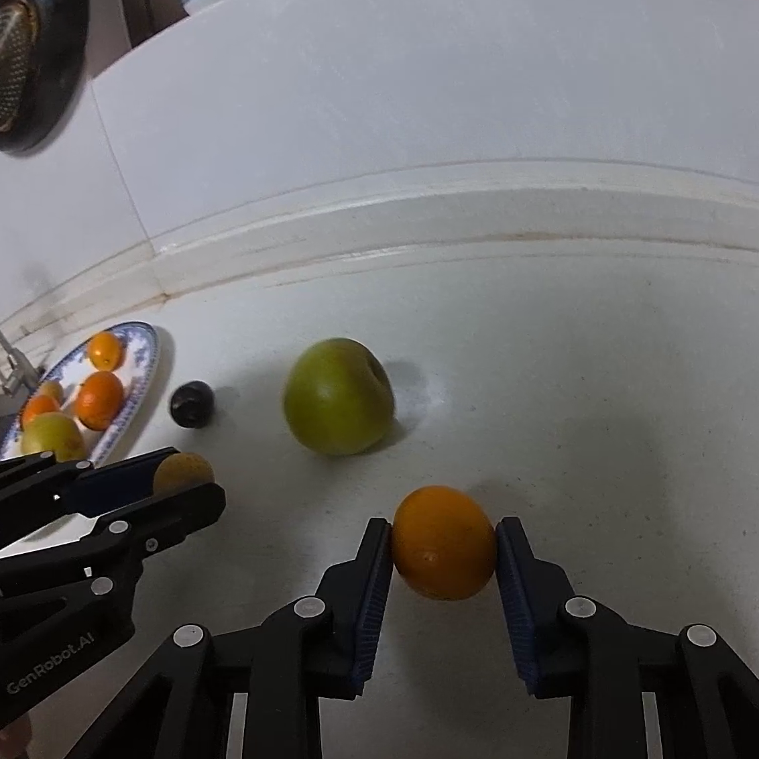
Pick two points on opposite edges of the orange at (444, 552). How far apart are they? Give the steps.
True size ≈ 3.3 cm
Edges: (444, 485), (444, 600)
Size in the image = 600 - 485 = 115 px
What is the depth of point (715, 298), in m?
0.234
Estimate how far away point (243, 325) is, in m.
0.273
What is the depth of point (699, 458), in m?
0.161
